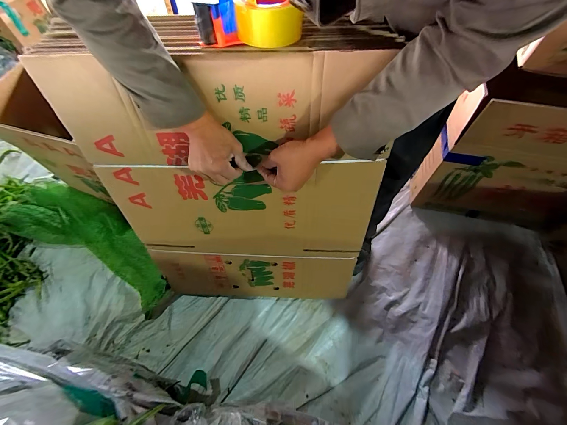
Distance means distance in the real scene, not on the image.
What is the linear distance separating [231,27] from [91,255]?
1104 millimetres

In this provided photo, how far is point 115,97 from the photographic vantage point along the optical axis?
0.453 m

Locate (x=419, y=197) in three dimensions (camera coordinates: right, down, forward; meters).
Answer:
(0.586, -0.067, 1.084)

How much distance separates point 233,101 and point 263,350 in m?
0.803

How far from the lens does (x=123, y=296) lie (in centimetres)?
95.6

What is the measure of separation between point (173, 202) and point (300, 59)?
43.1 cm

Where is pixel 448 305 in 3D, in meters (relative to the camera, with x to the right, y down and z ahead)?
(0.585, 0.331, 0.896)

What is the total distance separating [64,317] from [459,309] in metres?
1.453

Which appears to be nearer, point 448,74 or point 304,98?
point 448,74

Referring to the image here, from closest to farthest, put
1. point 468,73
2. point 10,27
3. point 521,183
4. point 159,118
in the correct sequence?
point 468,73
point 159,118
point 521,183
point 10,27

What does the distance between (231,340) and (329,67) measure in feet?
2.896

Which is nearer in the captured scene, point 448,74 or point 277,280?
point 448,74

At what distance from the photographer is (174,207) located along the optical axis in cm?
63.2

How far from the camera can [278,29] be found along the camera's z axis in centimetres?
39.5

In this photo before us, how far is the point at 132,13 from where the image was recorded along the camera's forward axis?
0.317 metres

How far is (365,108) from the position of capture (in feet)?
1.169

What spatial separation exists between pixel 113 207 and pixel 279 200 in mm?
901

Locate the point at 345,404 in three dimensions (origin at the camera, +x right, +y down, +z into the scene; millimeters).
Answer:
(194, 603, 793)

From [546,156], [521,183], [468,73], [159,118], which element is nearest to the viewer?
[468,73]

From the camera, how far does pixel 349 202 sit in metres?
0.576

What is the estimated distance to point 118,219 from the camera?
3.509 feet

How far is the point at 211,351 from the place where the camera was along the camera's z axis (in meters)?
0.873

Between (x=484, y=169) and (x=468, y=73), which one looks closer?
(x=468, y=73)
